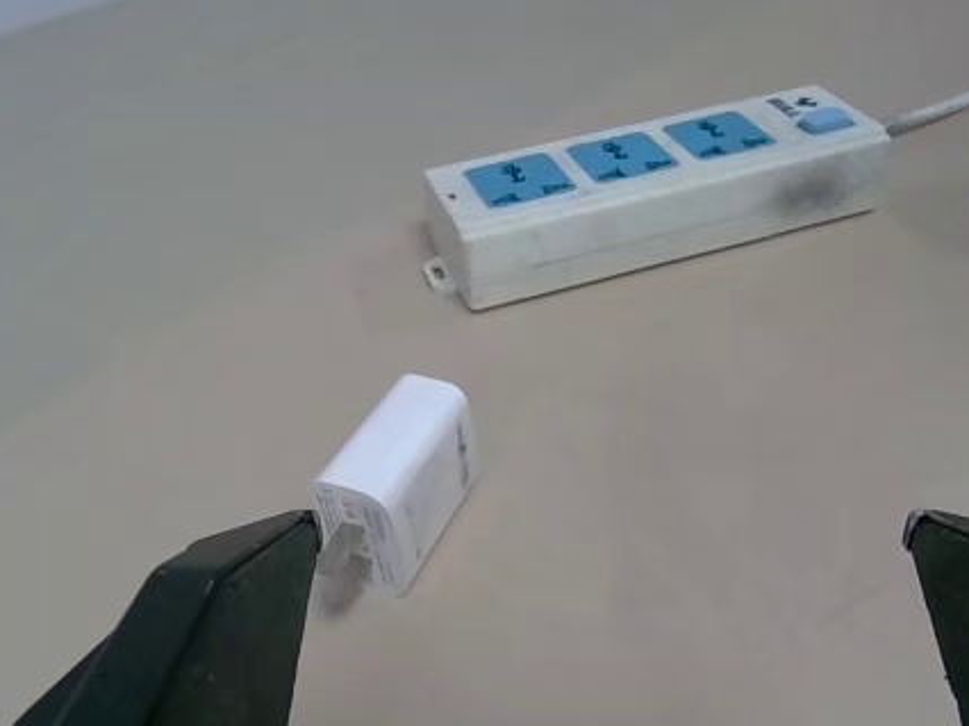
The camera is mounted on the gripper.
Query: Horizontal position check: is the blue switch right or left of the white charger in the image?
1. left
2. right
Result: 2
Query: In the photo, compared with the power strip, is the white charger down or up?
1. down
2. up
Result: 1
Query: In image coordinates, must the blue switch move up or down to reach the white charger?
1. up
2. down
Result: 2
